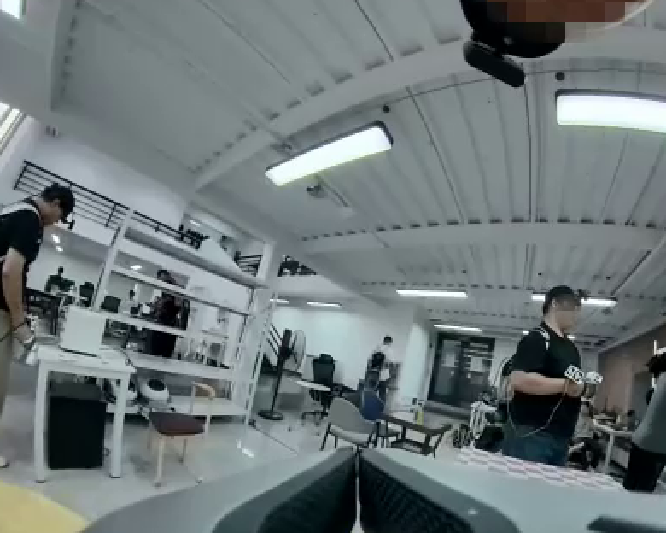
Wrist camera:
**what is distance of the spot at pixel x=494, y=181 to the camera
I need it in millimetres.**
Approximately 2181 millimetres

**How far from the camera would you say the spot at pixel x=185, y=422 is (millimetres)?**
Approximately 1517 millimetres

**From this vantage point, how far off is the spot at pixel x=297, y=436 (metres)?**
Approximately 2.868 metres

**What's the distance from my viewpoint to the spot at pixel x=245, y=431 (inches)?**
Approximately 103.1 inches

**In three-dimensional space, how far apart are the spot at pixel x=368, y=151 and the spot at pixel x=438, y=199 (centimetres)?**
Approximately 123.8 centimetres

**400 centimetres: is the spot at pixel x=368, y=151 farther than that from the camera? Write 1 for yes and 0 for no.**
0

